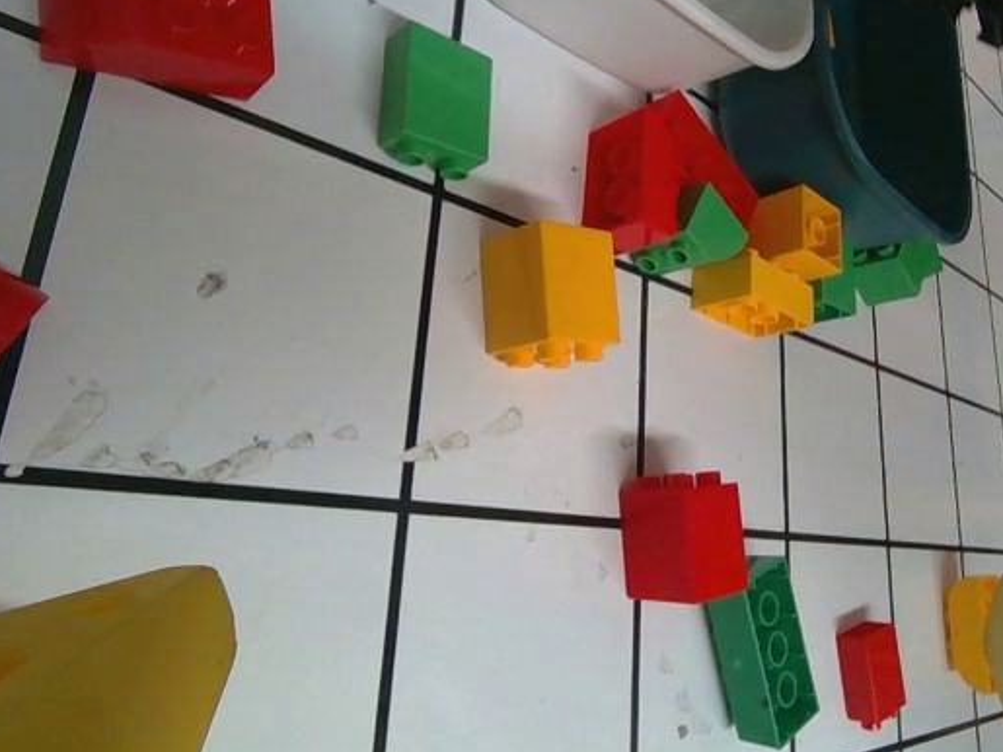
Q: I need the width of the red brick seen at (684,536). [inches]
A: 1.7
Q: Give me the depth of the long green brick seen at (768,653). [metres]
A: 0.294
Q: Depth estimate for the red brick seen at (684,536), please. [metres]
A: 0.262
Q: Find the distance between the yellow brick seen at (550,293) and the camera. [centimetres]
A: 23.6
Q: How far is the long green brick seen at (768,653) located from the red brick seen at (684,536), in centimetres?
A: 7.2
